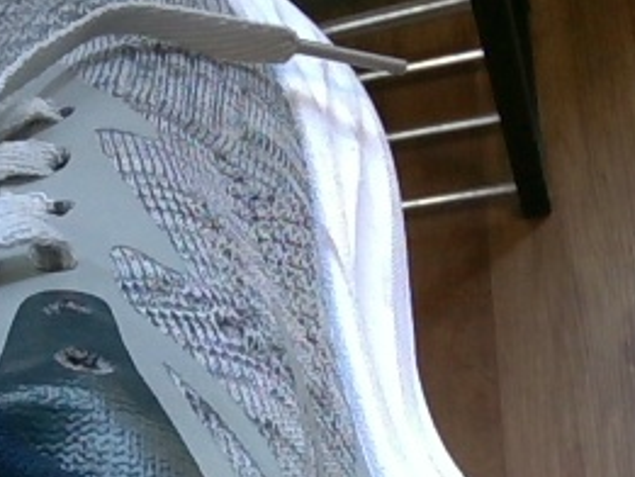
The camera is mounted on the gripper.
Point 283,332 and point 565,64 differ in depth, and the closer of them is point 283,332.
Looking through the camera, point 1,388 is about 0.089m away.
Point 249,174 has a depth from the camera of 0.166m.
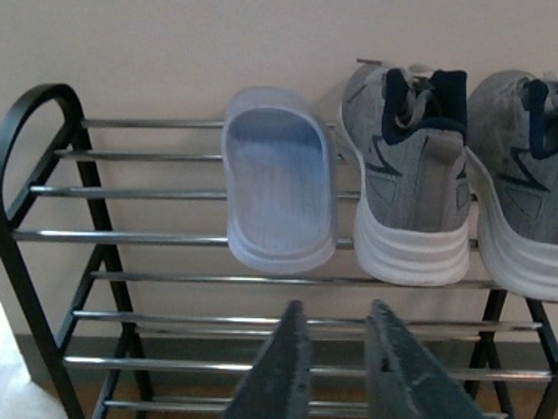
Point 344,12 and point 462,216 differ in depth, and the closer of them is point 462,216.
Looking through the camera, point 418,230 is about 0.376m away.
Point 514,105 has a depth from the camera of 0.426m.
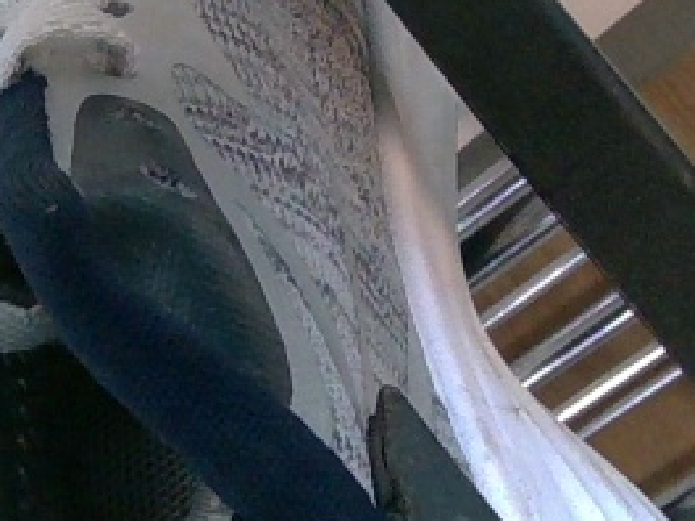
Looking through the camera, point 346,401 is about 0.094m away.
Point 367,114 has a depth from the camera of 0.158m.
